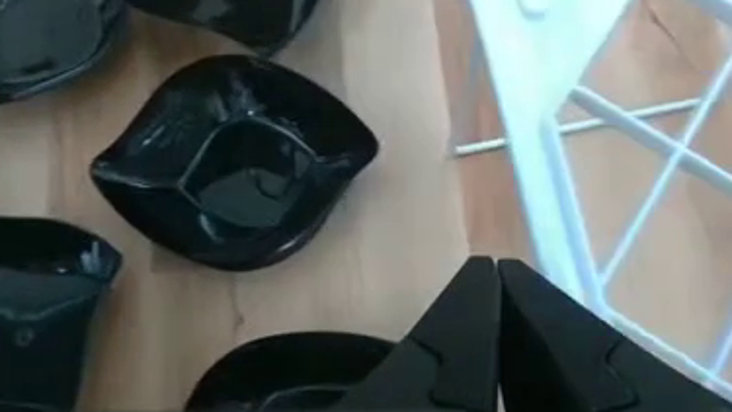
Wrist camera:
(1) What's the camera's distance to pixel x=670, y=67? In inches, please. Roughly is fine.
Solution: 11in
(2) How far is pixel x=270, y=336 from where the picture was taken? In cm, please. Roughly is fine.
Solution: 24cm
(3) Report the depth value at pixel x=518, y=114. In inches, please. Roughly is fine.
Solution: 5in
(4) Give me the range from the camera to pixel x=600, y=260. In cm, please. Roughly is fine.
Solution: 26cm
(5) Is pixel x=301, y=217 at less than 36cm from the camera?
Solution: yes
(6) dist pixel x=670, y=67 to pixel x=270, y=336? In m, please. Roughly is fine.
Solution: 0.21m
